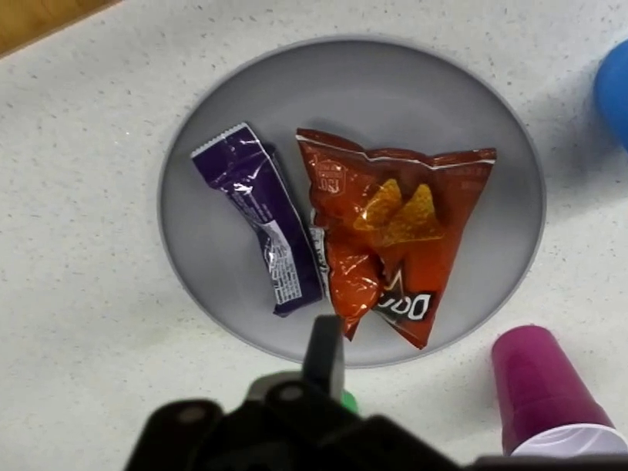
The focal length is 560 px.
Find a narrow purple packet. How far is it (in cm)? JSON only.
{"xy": [234, 163], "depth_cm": 34.3}
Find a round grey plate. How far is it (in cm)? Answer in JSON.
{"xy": [368, 89], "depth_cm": 34.6}
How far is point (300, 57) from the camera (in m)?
0.33
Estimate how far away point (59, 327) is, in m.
0.44
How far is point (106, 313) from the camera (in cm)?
43.8
